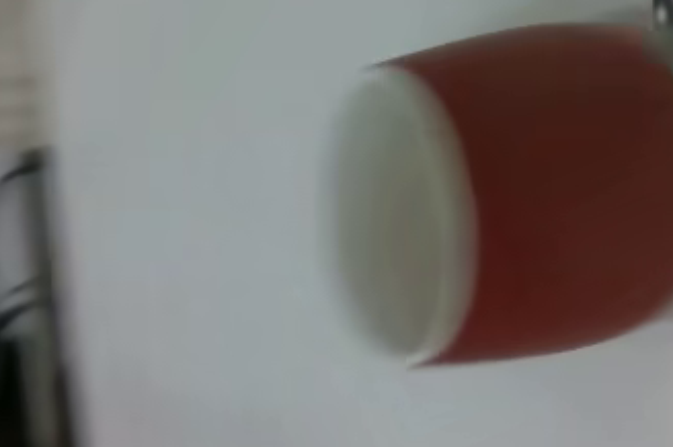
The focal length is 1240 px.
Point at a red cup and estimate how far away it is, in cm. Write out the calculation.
Position in the image: (520, 177)
Endpoints: (500, 33), (544, 352)
Apparent size = √((544 - 500)² + (352 - 33)²) = 322 px
Physical size ≈ 8.6 cm
Distance = focal length × physical size / apparent size = 1240 × 8.6 / 322 = 33.1 cm
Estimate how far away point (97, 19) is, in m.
0.788
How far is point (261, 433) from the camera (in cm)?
63.0
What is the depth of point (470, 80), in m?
0.318
